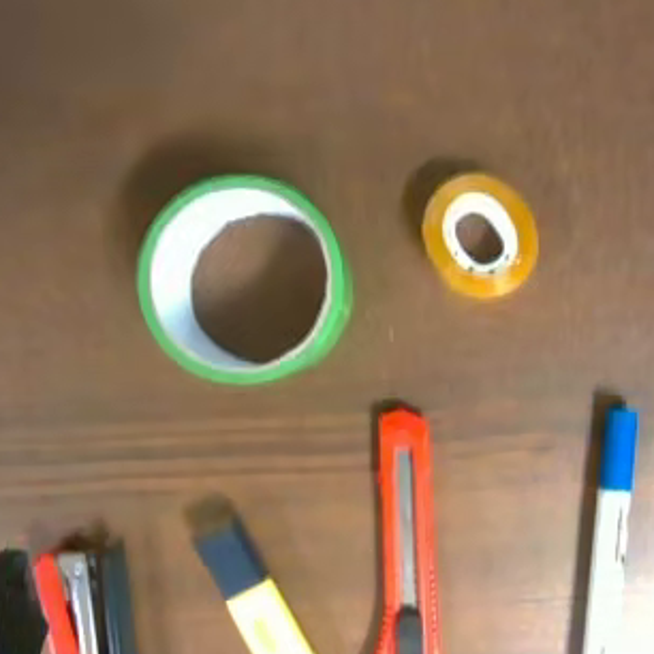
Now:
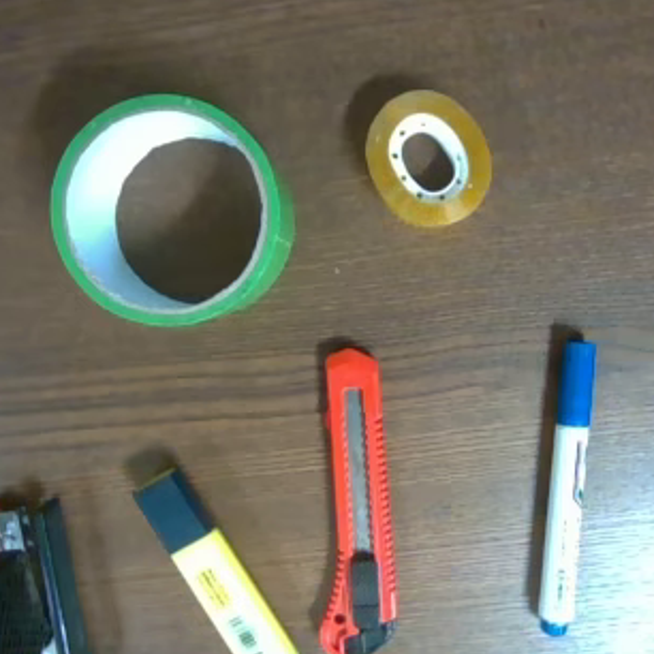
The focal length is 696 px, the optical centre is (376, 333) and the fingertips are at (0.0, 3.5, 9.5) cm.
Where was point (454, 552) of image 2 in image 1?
[497, 611]
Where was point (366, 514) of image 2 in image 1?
[413, 570]
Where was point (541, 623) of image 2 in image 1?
out of view
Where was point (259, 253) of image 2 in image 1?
[323, 320]
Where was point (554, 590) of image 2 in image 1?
out of view
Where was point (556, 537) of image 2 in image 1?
[598, 601]
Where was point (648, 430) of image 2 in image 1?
out of view
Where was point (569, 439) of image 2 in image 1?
[611, 503]
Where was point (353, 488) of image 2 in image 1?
[401, 544]
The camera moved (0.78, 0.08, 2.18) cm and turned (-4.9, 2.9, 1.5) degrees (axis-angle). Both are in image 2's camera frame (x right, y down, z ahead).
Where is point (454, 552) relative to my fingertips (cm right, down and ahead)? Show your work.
In image 1: (497, 611)
Lens distortion: small
Without the rotation = (497, 611) rotated by (4.9, -2.9, -1.5) degrees = (464, 540)
Shift in y = 540 - 552 = -12 px
Pixels from centre = 540 - 333 = 207 px
Depth = (focal length * move down - pixels from centre * move ahead) / shift = (696 * 0.08 - 207 * 2.18) / (-12) = (55.68 - 451.26) / (-12) = -395.58 / (-12) = 33.0 cm
Right of the camera = (x - centre x) * depth / focal length = (454 - 376) * 33.0 / 696 = 3.7 cm
Down from the camera = (y - centre y) * depth / focal length = (552 - 333) * 33.0 / 696 = 10.4 cm
From the fingertips = (right, down, depth) - fingertips = (3.7, 10.4, 33.0) - (0.0, 3.5, 9.5) = (3.7, 6.9, 23.5) cm
Between the fingers? no
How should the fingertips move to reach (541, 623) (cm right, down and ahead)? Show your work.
In image 1: out of view, so can't triangulate
Depth by eye ≈ 32.8 cm
Right of the camera = (x - centre x) * depth / focal length = (541 - 376) * 32.8 / 696 = 7.8 cm
Down from the camera = (y - centre y) * depth / focal length = (623 - 333) * 32.8 / 696 = 13.7 cm
From the fingertips = (right, down, depth) - fingertips = (7.8, 13.7, 32.8) - (0.0, 3.5, 9.5) = (7.8, 10.2, 23.3) cm
Between the fingers? no
